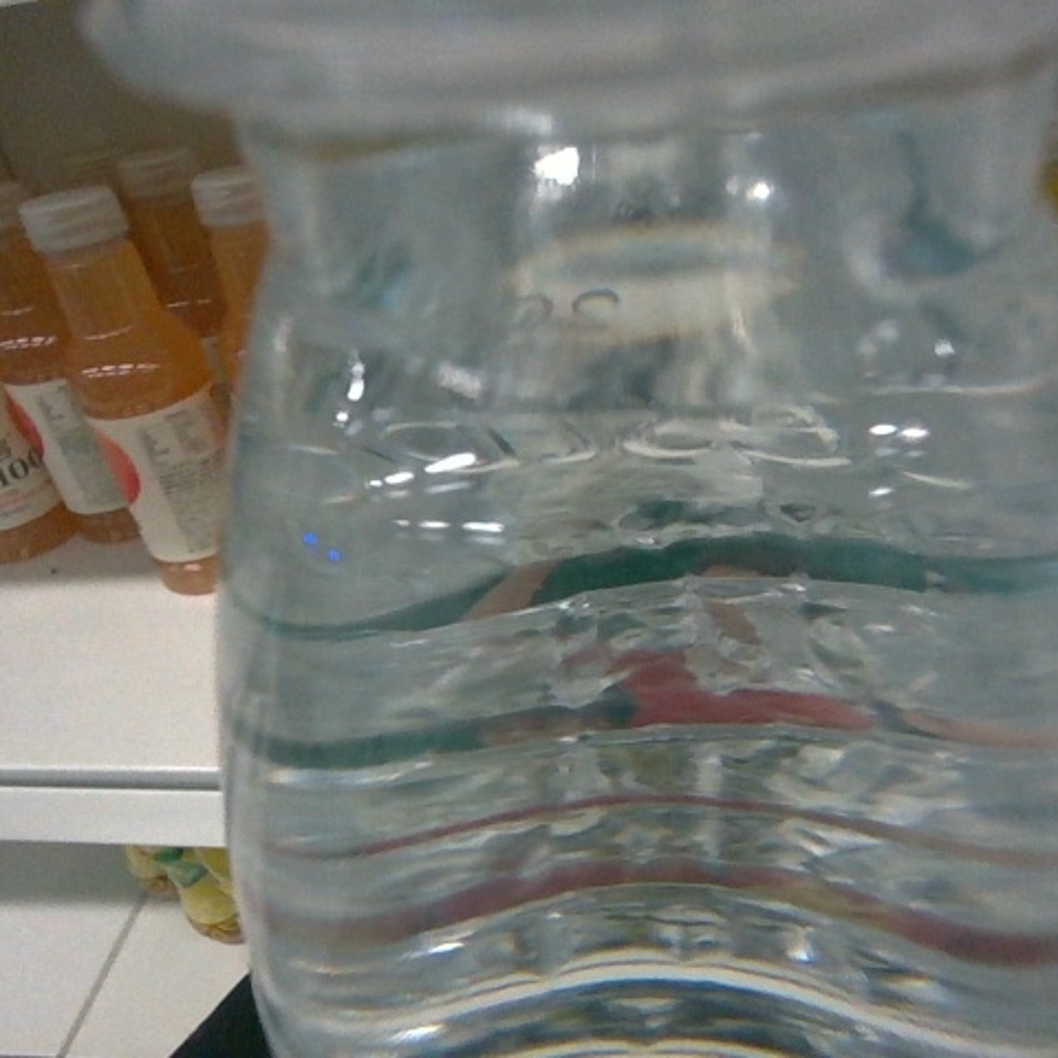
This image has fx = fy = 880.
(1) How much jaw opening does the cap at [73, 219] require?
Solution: Somewhere near 2.3 centimetres.
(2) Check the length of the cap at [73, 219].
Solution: 4.0 centimetres.
